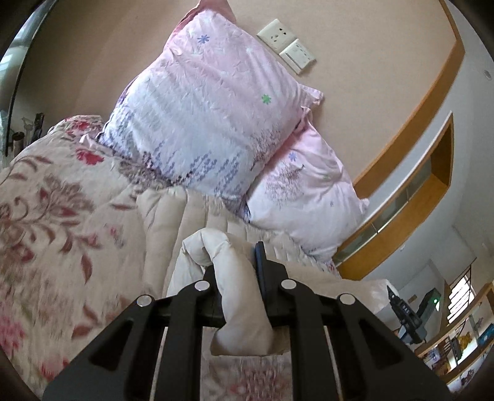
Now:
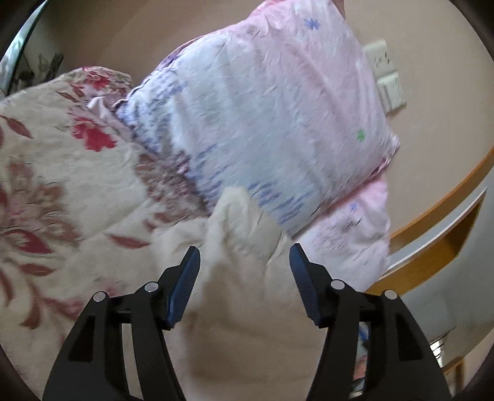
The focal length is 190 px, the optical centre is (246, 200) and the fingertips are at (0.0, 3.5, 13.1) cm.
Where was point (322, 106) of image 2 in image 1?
[225, 91]
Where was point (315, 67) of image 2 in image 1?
[212, 68]
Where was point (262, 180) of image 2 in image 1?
[201, 154]
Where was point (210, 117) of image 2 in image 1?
[154, 125]
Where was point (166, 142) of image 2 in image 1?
[134, 150]
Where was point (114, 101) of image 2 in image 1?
[96, 135]
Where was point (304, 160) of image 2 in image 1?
[224, 131]
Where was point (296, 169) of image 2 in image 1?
[222, 139]
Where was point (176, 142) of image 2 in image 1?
[140, 147]
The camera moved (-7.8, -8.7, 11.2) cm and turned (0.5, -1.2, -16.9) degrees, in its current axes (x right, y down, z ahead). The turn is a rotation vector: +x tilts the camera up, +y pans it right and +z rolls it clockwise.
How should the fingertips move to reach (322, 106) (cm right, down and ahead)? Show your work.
In image 1: (225, 91)
Lens distortion: too large to triangulate
Depth by eye ~ 23.0 cm
Right of the camera ~ 10.8 cm
Down from the camera ~ -13.2 cm
From the fingertips = (right, down, depth) - fingertips = (10.8, -13.2, 23.0) - (0.0, 3.5, 13.1) = (10.8, -16.7, 9.9) cm
If I closed now, would that point be between the fingertips? no
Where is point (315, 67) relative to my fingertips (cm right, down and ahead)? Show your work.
In image 1: (212, 68)
Lens distortion: too large to triangulate
Depth by eye ~ 20.2 cm
Right of the camera ~ 9.6 cm
Down from the camera ~ -18.4 cm
From the fingertips = (right, down, depth) - fingertips = (9.6, -18.4, 20.2) - (0.0, 3.5, 13.1) = (9.6, -21.9, 7.1) cm
If I closed now, would that point be between the fingertips? no
